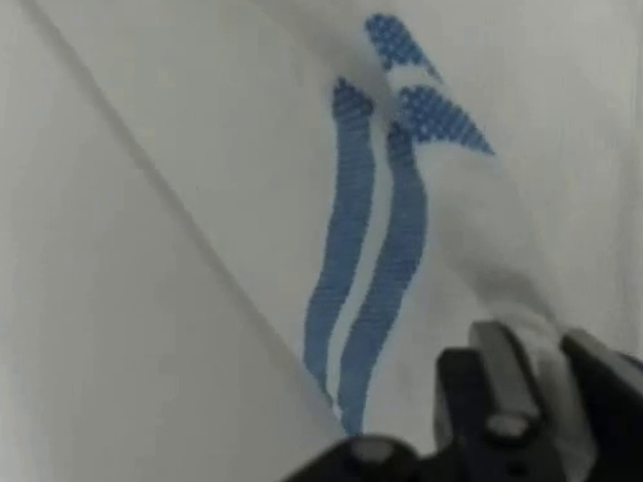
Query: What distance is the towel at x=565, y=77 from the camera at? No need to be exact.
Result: Looks like 12 inches.
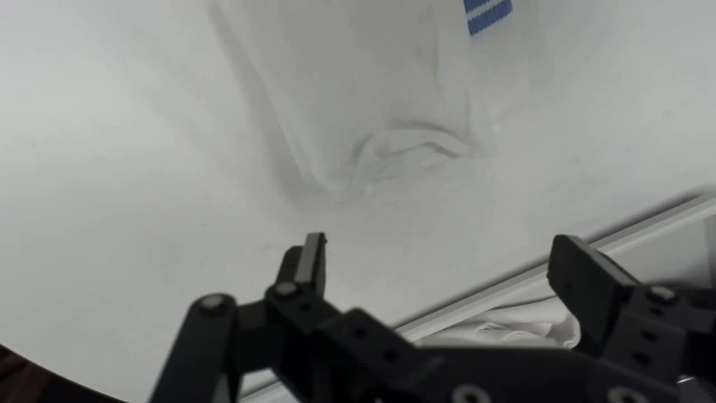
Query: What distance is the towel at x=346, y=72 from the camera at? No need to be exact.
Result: Looks like 12 inches.
